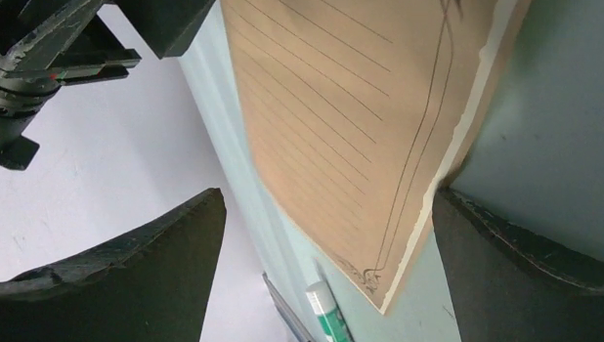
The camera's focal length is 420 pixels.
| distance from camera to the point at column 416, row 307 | 21.0cm |
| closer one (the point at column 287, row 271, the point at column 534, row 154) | The point at column 534, row 154 |
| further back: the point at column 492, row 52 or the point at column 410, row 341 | The point at column 410, row 341 |
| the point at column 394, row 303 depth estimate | 23.6cm |
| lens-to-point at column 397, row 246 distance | 19.6cm |
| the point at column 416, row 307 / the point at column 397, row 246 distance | 3.8cm |
